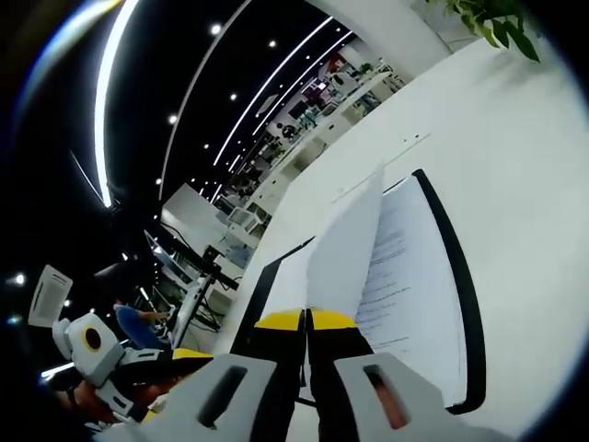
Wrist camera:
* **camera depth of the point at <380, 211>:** 28.1 cm.
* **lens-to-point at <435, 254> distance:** 15.8 cm.
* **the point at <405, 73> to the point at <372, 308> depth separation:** 149.1 cm.
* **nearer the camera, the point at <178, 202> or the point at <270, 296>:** The point at <270, 296>.
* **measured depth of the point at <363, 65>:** 375.6 cm.
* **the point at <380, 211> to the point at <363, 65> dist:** 574.2 cm.
